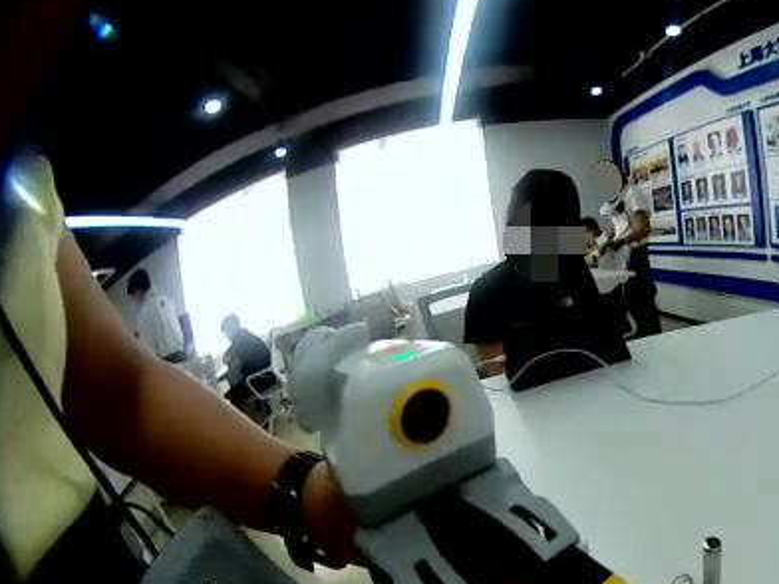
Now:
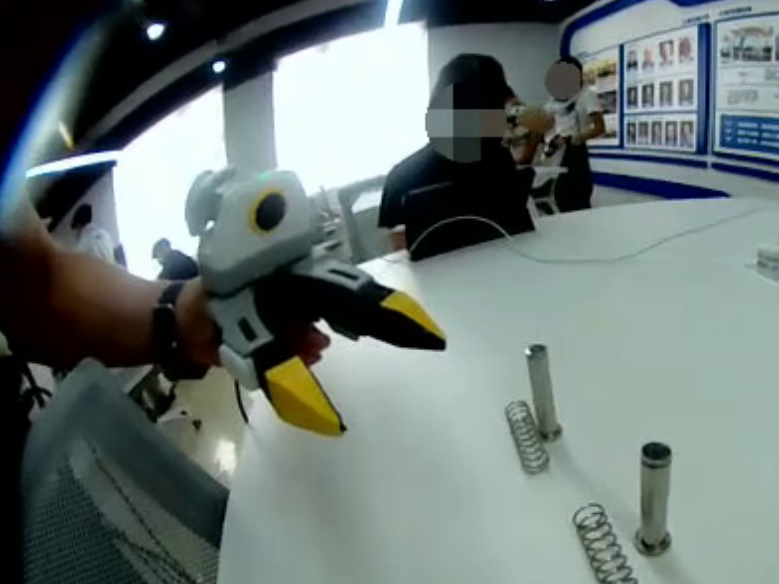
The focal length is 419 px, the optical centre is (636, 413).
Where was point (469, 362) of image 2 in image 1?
[614, 524]
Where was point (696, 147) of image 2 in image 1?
[754, 240]
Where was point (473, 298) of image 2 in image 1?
[595, 446]
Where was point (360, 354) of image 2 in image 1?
hidden
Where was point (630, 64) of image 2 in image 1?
[682, 158]
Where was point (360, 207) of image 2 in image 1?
[439, 310]
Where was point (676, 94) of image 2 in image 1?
[729, 186]
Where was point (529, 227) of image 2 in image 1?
[625, 355]
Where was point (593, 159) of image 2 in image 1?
[653, 257]
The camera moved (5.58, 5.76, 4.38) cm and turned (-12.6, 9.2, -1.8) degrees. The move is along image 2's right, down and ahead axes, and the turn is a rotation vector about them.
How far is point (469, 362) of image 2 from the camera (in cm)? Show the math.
In image 1: (614, 524)
Lens distortion: too large to triangulate
Depth by eye ≈ 31.9 cm
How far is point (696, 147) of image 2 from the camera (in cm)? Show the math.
In image 1: (754, 240)
Lens distortion: too large to triangulate
Depth by eye ≈ 263.7 cm
